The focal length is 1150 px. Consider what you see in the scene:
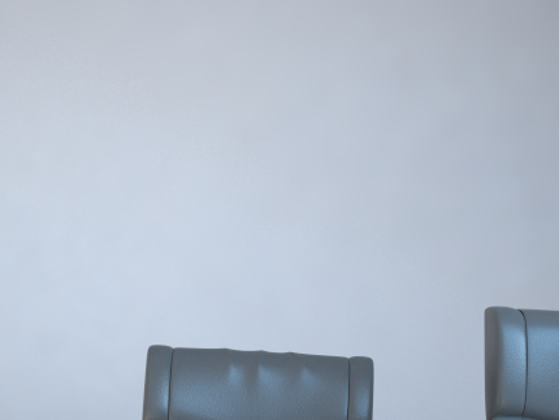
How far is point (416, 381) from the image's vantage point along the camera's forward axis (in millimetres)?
5473

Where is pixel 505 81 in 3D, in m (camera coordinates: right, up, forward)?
(1.03, 0.58, 5.33)

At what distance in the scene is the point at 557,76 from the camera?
17.5ft

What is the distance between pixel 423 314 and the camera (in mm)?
5439

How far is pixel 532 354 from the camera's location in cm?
301

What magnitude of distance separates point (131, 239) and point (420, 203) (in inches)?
53.3

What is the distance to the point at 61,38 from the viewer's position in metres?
5.28

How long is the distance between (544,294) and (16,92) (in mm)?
2614

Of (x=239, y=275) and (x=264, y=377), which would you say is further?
(x=239, y=275)

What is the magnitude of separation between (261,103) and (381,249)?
0.87m

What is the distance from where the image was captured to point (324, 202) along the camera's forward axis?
212 inches

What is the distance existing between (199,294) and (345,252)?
0.71 meters

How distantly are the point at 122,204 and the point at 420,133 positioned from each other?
1411mm

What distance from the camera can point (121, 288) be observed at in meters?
5.40

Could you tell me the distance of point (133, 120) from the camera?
5.32 metres

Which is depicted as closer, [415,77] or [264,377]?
[264,377]

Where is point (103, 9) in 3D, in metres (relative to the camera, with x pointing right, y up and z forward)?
(-0.78, 0.89, 5.26)

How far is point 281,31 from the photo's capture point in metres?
5.29

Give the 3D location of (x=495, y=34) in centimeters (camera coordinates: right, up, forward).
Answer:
(98, 79, 530)

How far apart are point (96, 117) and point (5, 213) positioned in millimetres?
614
